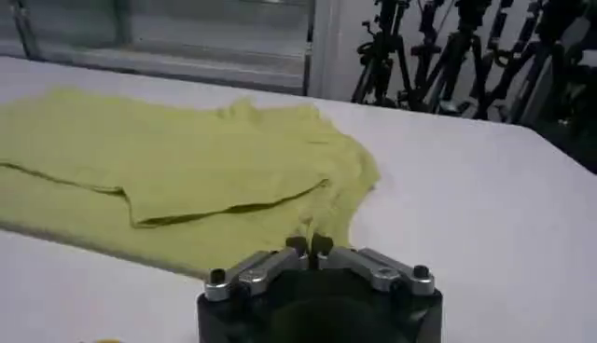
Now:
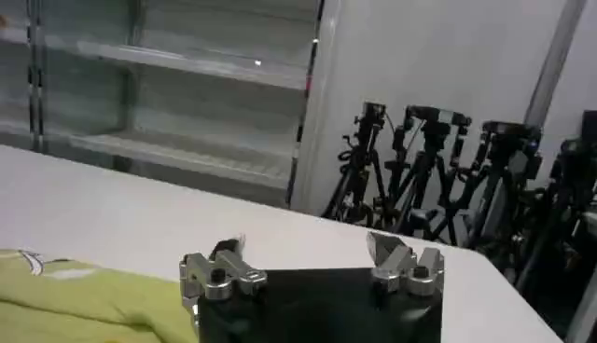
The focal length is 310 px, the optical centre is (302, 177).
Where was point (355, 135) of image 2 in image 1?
[377, 20]
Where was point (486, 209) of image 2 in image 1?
[529, 92]
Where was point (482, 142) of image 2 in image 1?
[530, 15]
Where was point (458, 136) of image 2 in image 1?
[500, 10]
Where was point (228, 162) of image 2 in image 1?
[237, 66]
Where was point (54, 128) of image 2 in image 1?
[49, 45]
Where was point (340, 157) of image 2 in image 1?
[359, 51]
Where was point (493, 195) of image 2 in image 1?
[539, 75]
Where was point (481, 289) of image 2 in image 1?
[528, 158]
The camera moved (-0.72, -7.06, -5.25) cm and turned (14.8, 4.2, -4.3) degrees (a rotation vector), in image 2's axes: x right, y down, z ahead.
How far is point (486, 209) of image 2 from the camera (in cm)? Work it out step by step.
Same point in image 1: (529, 92)
Lens distortion: small
Corrected for the turn = (529, 92) rotated by (-14.8, -4.2, 4.3) degrees = (492, 191)
Shift in y = 191 - 209 = -18 px
Pixels from centre = 191 - 177 = 14 px
Depth = (focal length × move down - pixels from centre × move ahead) / shift = (310 × (-7.06) - 14 × (-5.25)) / (-18) = (-2188.6 - (-73.5)) / (-18) = -2115.1 / (-18) = 117.5 cm
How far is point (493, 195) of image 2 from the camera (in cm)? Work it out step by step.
Same point in image 1: (539, 75)
Lens distortion: small
Corrected for the turn = (539, 75) rotated by (-14.8, -4.2, 4.3) degrees = (500, 177)
Shift in y = 177 - 195 = -18 px
Pixels from centre = 177 - 177 = 0 px
Depth = (focal length × move down - pixels from centre × move ahead) / shift = (310 × (-7.06) - 0 × (-5.25)) / (-18) = (-2188.6 - 0) / (-18) = -2188.6 / (-18) = 121.6 cm
